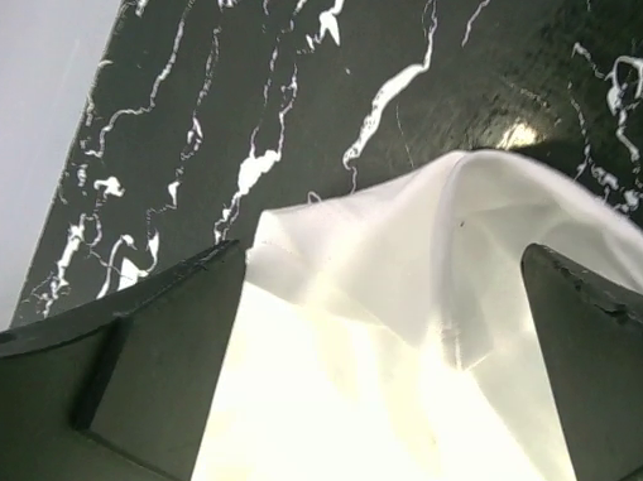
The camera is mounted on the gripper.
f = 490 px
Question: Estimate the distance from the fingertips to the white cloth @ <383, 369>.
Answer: Roughly 59 mm

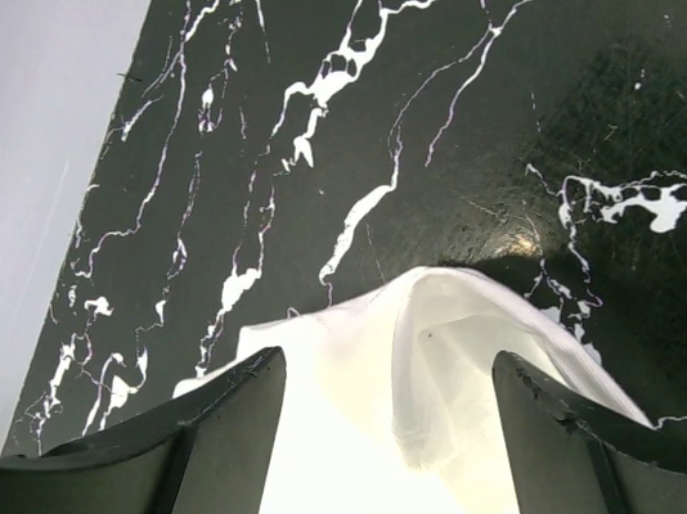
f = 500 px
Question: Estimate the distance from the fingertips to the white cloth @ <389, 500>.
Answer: Roughly 72 mm

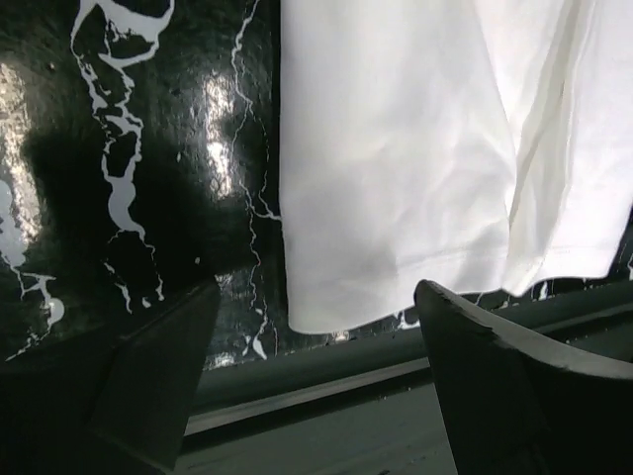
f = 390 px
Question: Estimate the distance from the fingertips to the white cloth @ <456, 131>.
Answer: Roughly 91 mm

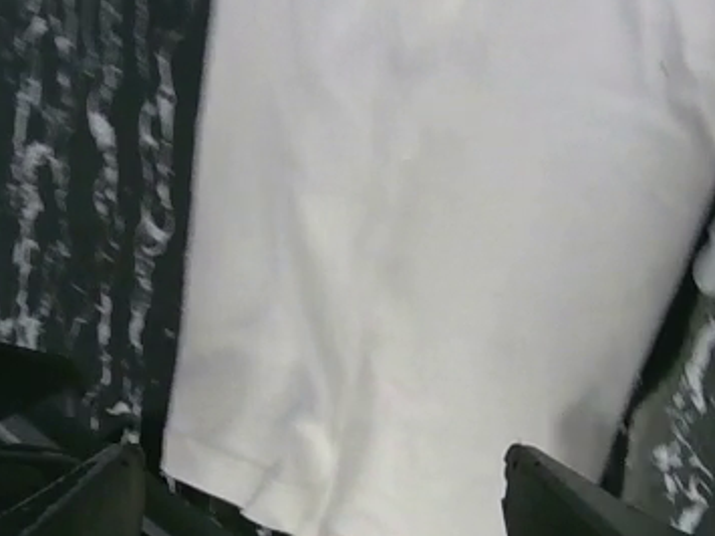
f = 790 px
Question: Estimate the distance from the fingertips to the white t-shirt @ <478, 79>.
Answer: Roughly 183 mm

